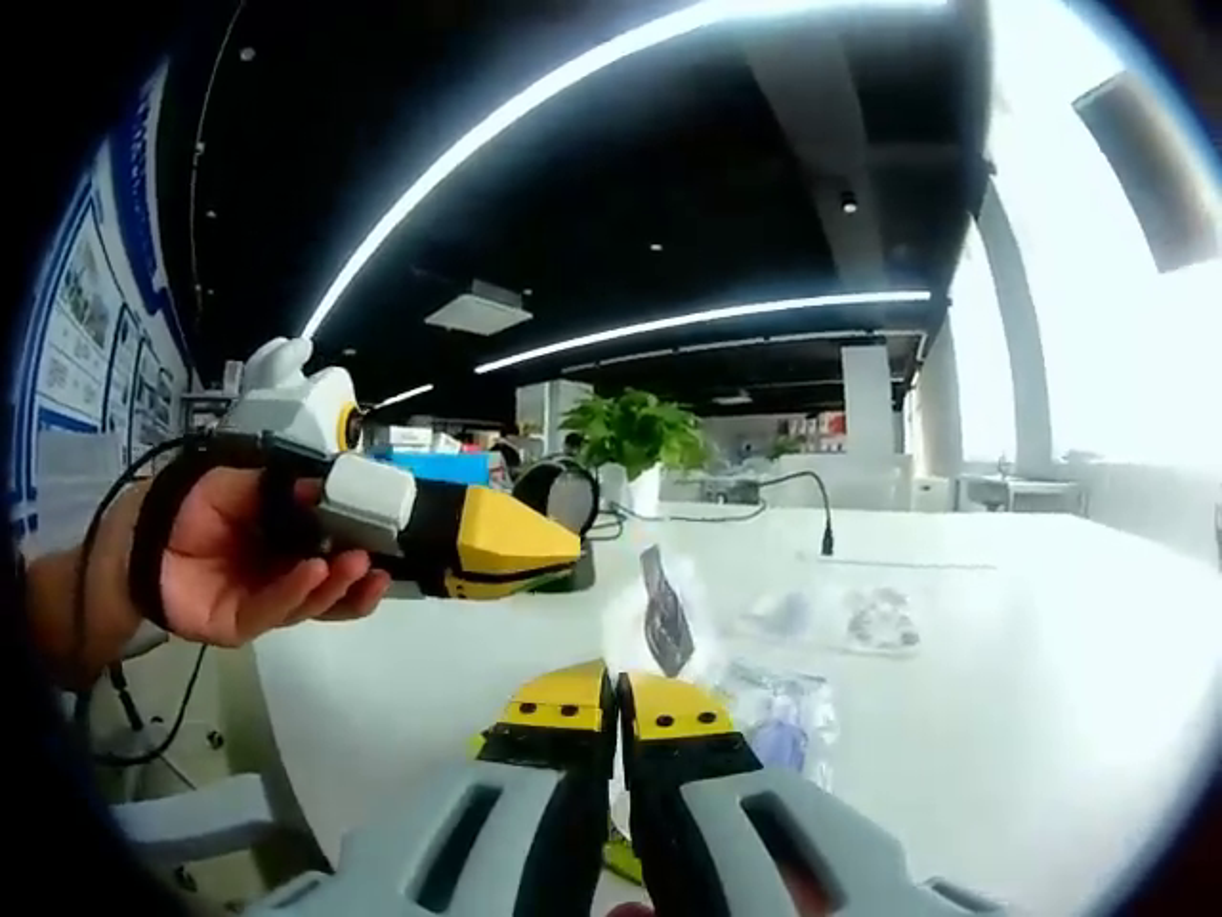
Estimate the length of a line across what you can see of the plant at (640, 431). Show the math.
True size: about 28.1 cm
Edge pixels: (582, 442), (697, 422)
Apparent size = sqrt((697 - 582)^2 + (442 - 422)^2) = 117 px
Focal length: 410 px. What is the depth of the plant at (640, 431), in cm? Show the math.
Depth = focal length * true size / apparent size = 410 * 28.1 / 117 = 98.5 cm
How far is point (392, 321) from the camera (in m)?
3.90
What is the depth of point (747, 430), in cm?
550.3
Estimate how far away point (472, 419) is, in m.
5.55
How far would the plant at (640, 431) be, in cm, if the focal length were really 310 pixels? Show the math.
Depth = focal length * true size / apparent size = 310 * 28.1 / 117 = 74.5 cm
